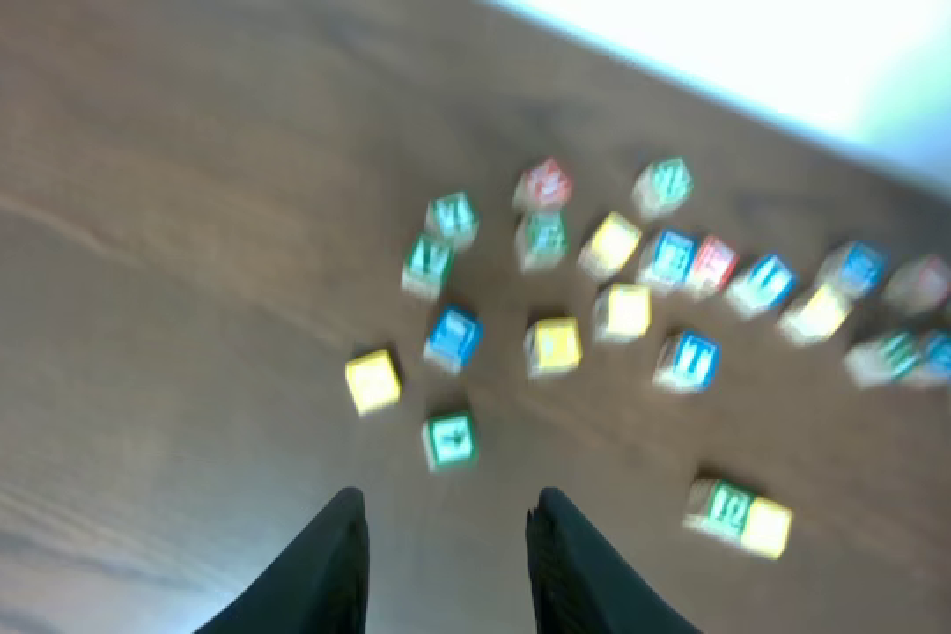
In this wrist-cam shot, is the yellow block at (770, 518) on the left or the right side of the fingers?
right
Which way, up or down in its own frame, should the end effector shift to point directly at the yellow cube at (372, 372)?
down
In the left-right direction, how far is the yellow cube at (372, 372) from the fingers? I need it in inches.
left by 1.9 inches
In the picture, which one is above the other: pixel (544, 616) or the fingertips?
the fingertips
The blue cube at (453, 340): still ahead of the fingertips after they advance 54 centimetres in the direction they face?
no
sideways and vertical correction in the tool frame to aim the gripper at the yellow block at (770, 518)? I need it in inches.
right by 9.1 inches and down by 9.2 inches
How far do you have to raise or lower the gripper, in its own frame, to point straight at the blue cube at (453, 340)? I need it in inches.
down by 4.7 inches
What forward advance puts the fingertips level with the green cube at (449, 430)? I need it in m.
0.241 metres
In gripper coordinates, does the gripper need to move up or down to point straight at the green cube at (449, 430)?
down
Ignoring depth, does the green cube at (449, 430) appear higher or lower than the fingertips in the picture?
higher
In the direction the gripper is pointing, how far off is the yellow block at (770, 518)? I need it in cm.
22.9 centimetres
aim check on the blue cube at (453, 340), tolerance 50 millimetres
no
